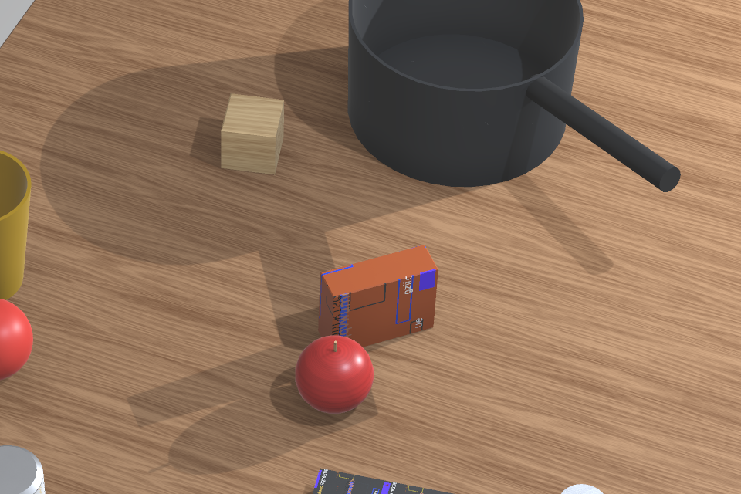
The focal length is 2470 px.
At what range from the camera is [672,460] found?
191.4cm

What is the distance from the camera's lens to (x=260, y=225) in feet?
6.79

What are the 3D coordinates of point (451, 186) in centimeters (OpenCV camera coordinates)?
(6.9, -5.2, 210.9)

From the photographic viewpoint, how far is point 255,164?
6.902ft

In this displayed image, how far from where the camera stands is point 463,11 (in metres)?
2.22

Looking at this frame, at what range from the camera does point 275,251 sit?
80.71 inches

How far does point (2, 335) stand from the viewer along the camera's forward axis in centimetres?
190.3

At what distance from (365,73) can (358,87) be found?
0.03 meters

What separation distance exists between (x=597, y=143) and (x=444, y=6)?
29.0 cm

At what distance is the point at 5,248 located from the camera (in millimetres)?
1948

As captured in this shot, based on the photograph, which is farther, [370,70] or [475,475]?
[370,70]

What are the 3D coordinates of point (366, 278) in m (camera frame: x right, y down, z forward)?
(-0.003, 0.025, 1.937)

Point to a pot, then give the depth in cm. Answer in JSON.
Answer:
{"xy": [475, 119], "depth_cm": 204.8}

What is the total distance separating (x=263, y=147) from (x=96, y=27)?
9.51 inches

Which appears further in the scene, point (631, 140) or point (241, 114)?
point (241, 114)

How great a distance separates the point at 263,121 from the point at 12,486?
0.50m

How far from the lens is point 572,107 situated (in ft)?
6.57

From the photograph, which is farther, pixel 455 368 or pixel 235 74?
pixel 235 74
